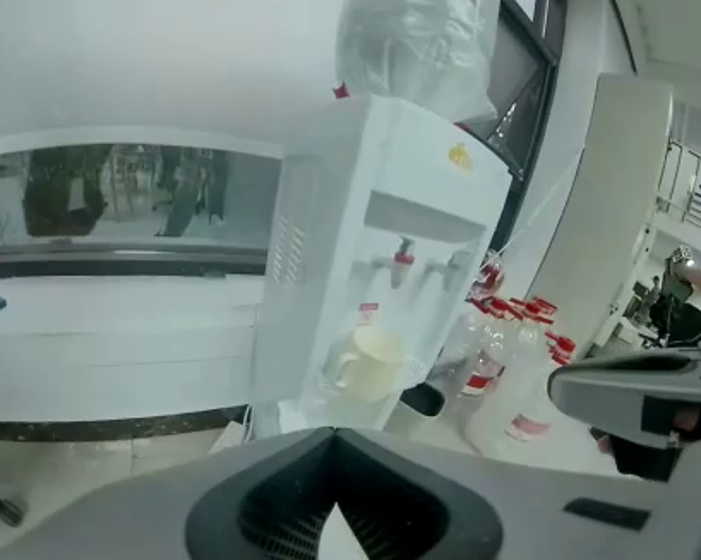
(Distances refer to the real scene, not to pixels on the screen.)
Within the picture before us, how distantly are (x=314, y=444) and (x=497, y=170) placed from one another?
0.42 metres

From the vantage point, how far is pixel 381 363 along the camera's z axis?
1.077 feet

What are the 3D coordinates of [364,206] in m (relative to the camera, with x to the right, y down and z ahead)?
(0.015, -0.078, 0.271)

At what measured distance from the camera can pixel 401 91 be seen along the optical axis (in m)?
0.32

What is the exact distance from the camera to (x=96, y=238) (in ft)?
2.00

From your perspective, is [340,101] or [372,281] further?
[372,281]

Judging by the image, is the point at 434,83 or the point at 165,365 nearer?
the point at 434,83

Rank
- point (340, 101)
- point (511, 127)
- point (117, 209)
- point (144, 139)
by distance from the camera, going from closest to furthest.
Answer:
1. point (340, 101)
2. point (144, 139)
3. point (117, 209)
4. point (511, 127)

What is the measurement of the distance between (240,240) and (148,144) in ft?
1.35

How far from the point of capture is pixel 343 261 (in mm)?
291

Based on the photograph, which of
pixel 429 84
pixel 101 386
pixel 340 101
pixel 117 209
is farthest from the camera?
pixel 117 209

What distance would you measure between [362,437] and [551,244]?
63.48 inches

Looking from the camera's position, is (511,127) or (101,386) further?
(511,127)

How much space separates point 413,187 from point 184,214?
2.423 feet

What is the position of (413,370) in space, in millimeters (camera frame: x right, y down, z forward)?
(123, 173, 473)

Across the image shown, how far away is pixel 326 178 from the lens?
30.1cm

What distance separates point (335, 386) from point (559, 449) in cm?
129.1

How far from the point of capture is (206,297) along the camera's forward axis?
0.65 meters

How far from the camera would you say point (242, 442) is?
0.61m

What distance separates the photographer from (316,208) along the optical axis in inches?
12.77

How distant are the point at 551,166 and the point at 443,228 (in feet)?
4.60

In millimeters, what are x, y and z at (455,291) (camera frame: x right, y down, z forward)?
(189, 20, 454)

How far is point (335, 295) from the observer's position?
1.002 feet
